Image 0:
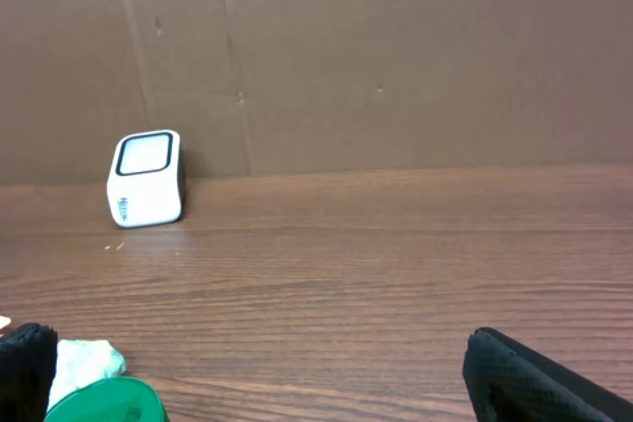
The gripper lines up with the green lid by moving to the left.
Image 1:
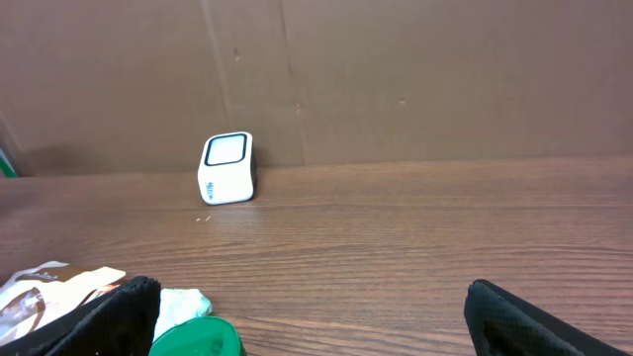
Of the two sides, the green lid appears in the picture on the left.
